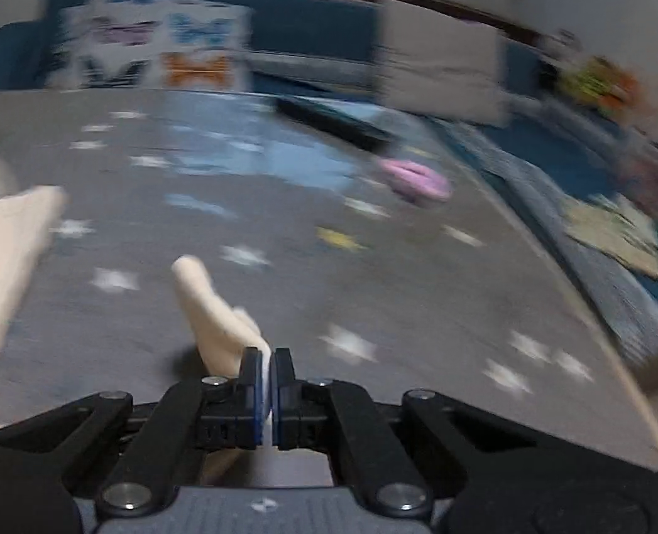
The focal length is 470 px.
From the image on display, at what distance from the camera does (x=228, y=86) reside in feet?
4.519

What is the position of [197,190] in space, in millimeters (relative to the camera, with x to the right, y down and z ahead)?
(-106, -62, 367)

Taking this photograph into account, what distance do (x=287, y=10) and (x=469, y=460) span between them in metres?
1.852

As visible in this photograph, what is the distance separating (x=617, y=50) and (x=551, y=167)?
32.76 inches

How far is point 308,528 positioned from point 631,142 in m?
1.919

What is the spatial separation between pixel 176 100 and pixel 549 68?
6.843 feet

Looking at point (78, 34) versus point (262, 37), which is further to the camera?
point (262, 37)

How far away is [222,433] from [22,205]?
282 mm

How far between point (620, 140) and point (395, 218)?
1655 mm

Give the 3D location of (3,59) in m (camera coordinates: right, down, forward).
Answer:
(-1.015, -0.662, 1.109)

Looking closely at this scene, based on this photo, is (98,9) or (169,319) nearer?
(169,319)

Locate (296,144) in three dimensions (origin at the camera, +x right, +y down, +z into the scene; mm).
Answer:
(-32, -129, 479)

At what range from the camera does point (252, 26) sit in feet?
5.263

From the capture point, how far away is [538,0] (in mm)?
2178

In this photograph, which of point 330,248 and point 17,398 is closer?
point 17,398

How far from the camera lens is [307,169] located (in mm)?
436

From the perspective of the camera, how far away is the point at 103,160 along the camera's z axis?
37.7cm

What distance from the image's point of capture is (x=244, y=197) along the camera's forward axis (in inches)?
14.61

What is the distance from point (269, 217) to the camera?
355mm

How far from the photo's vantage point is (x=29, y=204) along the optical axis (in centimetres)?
28.0

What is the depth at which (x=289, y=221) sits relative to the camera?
14.01 inches

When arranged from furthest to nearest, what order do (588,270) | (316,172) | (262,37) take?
(262,37) > (588,270) > (316,172)

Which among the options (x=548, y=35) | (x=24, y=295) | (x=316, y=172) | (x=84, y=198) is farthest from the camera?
(x=548, y=35)
